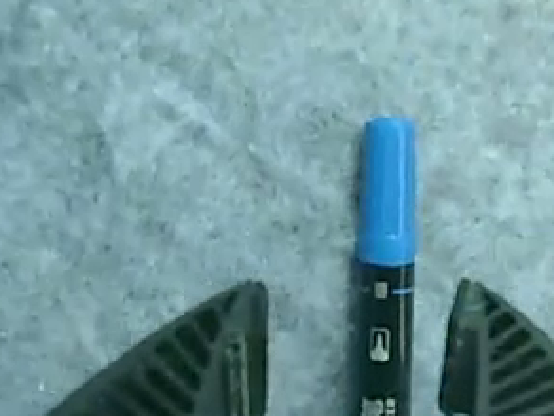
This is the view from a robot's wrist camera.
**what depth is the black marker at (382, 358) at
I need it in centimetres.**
Approximately 15.6 centimetres.

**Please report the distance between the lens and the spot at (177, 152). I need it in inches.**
Approximately 6.1 inches.

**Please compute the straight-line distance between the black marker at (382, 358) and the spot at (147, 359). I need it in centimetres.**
Approximately 5.7 centimetres.

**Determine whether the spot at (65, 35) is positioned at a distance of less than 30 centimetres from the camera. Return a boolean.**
True

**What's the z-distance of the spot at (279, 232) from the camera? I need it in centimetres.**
Approximately 15.9 centimetres.

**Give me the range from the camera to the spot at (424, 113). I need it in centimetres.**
Approximately 15.8 centimetres.

